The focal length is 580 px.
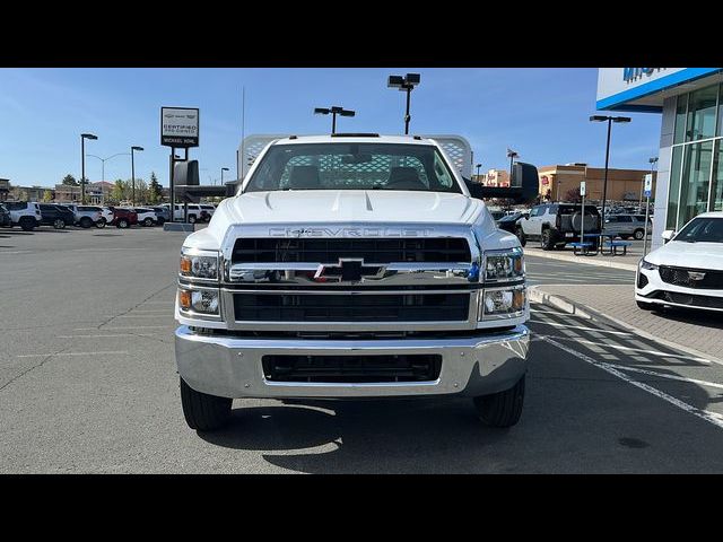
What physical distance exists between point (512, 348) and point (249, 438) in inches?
71.1

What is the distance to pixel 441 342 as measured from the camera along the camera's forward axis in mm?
3156

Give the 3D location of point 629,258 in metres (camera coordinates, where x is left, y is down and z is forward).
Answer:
(-9.43, -0.46, 20.34)

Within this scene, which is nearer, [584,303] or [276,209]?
[276,209]

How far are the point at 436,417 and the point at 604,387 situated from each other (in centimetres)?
176

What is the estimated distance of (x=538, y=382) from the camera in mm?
5176

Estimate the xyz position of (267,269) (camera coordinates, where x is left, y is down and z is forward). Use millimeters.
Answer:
(516, -9, 3170)

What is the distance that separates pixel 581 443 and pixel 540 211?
72.4 feet

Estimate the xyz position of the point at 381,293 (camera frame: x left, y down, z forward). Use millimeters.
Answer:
(-109, 121, 3186)

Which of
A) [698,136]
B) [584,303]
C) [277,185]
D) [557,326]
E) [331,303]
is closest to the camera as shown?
[331,303]

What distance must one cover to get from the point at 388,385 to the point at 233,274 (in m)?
1.04

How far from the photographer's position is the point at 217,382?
126 inches

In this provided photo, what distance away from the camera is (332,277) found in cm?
315

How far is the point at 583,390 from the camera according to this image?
4969mm

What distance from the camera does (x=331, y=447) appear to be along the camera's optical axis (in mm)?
3697

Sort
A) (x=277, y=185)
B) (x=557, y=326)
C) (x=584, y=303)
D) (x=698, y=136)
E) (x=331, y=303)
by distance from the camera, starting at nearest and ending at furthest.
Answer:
1. (x=331, y=303)
2. (x=277, y=185)
3. (x=557, y=326)
4. (x=584, y=303)
5. (x=698, y=136)

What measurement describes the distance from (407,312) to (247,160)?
355cm

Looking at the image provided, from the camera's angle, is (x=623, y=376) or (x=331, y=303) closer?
(x=331, y=303)

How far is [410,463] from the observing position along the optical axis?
137 inches

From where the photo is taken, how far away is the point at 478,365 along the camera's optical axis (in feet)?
10.5

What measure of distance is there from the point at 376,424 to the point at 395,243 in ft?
5.05

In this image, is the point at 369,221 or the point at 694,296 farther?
the point at 694,296

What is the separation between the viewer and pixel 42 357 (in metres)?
5.83
